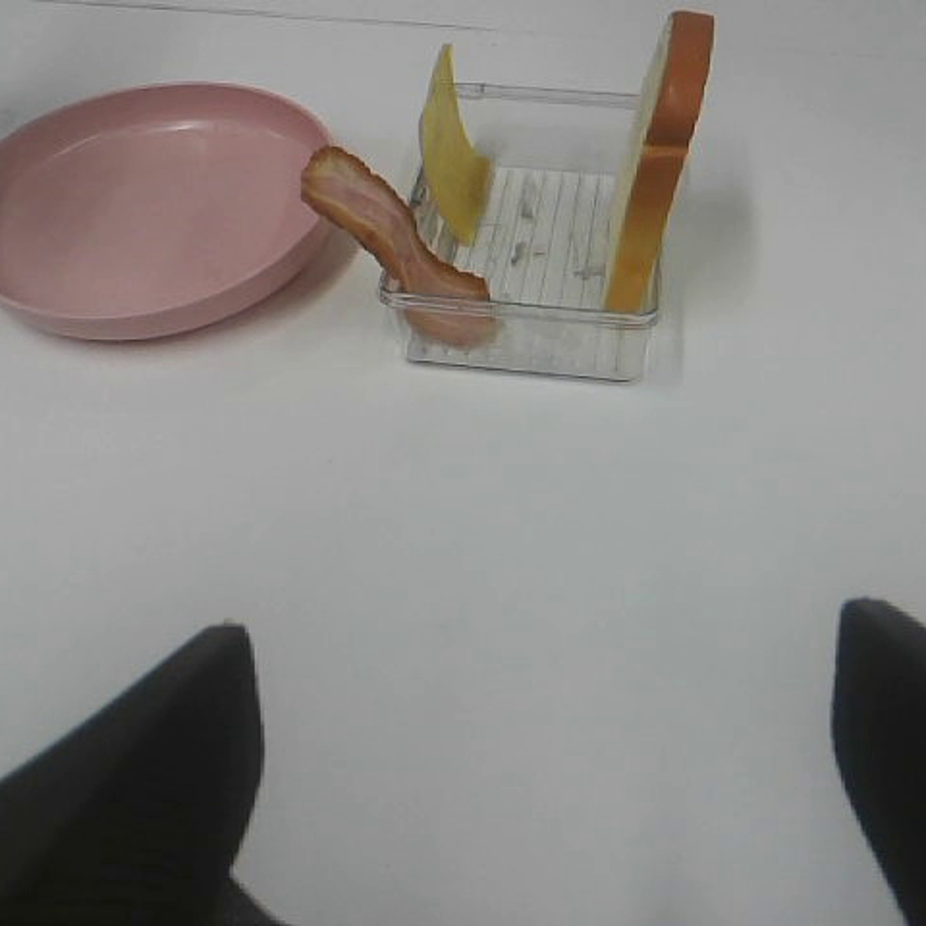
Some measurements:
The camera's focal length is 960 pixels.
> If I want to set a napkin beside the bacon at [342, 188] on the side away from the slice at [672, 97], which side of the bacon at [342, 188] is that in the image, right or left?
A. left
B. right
A.
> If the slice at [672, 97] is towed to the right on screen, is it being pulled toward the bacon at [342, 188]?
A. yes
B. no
B.
